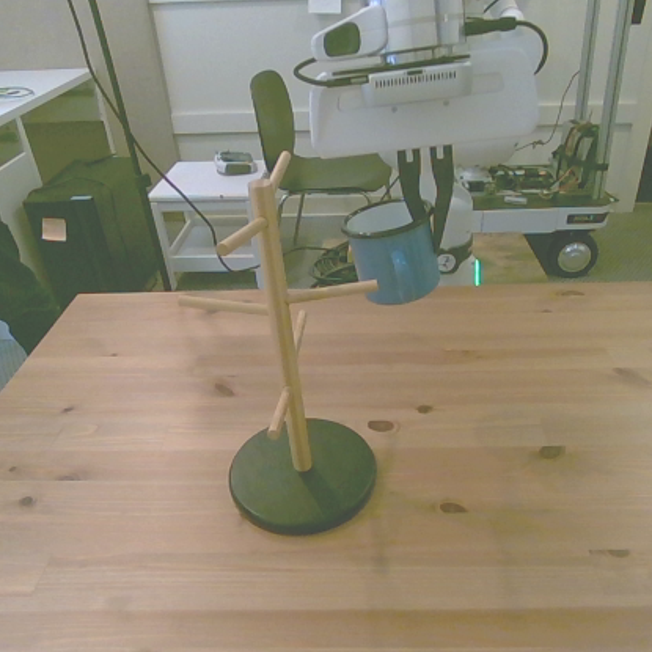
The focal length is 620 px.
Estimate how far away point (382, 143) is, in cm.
55.2
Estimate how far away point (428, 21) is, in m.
0.48
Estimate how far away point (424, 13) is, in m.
0.48
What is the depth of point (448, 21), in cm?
49.1
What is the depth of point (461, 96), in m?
0.53
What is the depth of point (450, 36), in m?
0.50
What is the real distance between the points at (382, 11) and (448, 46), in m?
0.06
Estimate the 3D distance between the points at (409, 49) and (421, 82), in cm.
3.9
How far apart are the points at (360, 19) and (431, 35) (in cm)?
5.9
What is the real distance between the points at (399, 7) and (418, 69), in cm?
5.0
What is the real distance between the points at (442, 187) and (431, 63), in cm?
10.7
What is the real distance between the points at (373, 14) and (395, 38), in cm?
2.5
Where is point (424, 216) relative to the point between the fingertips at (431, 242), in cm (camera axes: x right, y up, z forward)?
-0.9, 2.2, -2.1
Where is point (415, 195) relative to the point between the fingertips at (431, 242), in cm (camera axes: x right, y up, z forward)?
-1.8, 4.0, -2.8
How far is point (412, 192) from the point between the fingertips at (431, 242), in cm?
5.5
